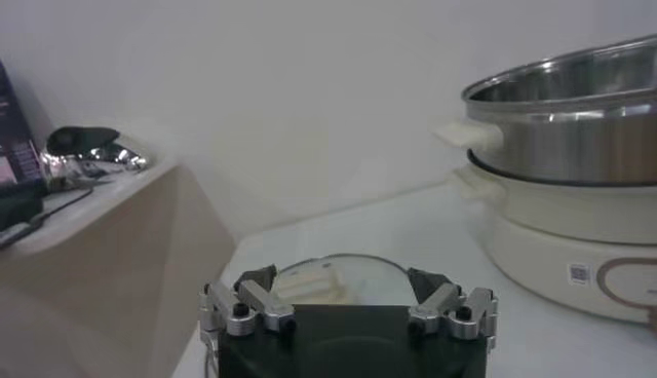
> Tell me: point column 324, row 27 or point column 453, row 178, which is nearer the camera?
point column 453, row 178
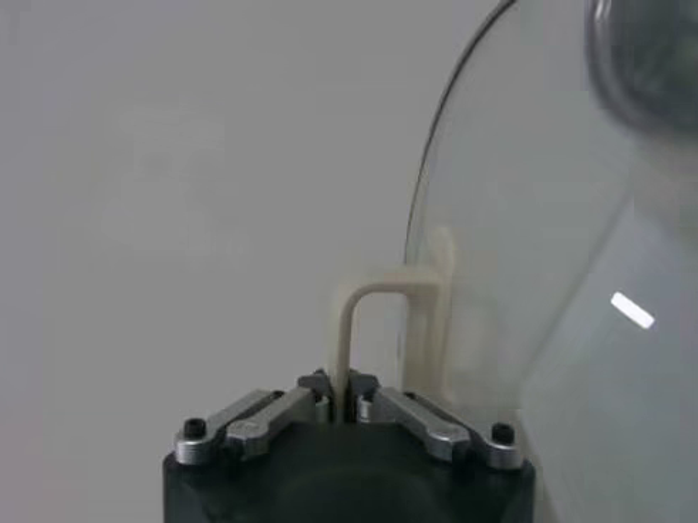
> Tell me: point column 0, row 446 or point column 245, row 36, which is nearer the camera?
point column 245, row 36
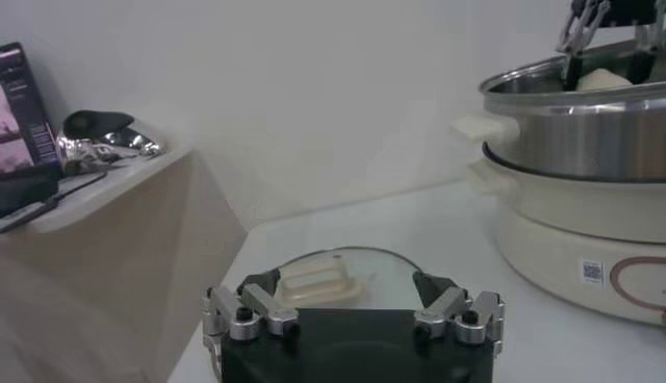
> Tell me: point column 304, row 185 or point column 600, row 314, which is nearer the camera?
point column 600, row 314
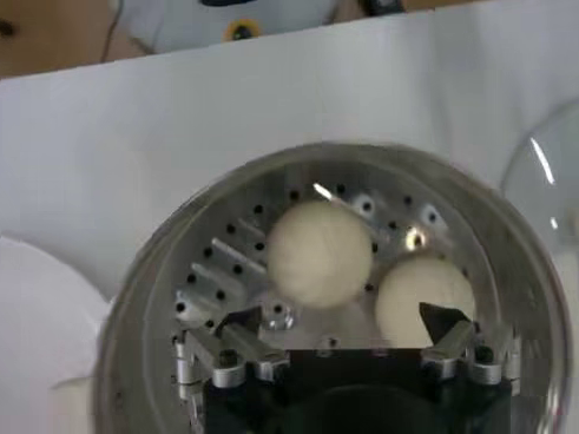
> Tell me: point column 275, row 230 or point column 518, row 127, which is nearer the camera?
point column 275, row 230
